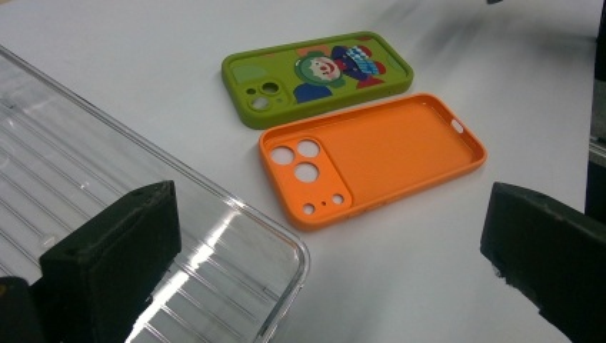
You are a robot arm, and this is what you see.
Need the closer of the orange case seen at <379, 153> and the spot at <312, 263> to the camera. The spot at <312, 263> is nearer.
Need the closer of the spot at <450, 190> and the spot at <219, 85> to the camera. The spot at <450, 190> is nearer.
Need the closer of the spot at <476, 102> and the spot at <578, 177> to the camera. The spot at <578, 177> is nearer.
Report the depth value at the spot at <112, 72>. Somewhere near 24.5 centimetres.
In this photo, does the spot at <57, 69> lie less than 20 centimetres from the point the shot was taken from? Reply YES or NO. NO
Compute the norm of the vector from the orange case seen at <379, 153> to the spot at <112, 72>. approx 21.8 centimetres
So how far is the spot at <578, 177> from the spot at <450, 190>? I get 10.8 centimetres.
